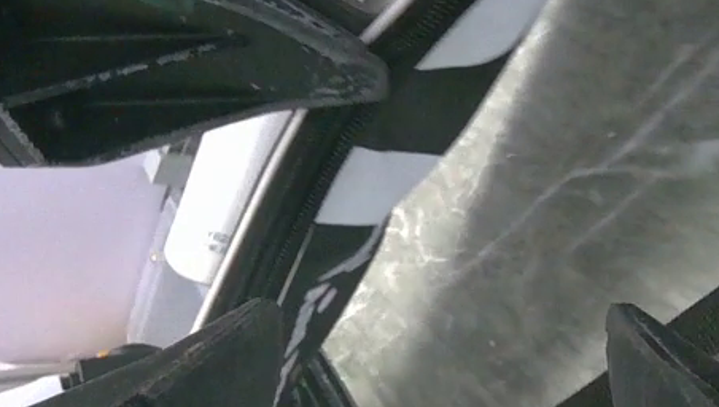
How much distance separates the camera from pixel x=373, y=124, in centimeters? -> Approximately 18.0 cm.
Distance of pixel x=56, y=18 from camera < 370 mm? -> Yep
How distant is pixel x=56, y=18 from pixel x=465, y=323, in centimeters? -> Roughly 27.2 cm.
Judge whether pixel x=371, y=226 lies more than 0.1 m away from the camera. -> Yep
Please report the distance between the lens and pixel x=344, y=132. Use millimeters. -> Maybe 182 mm.
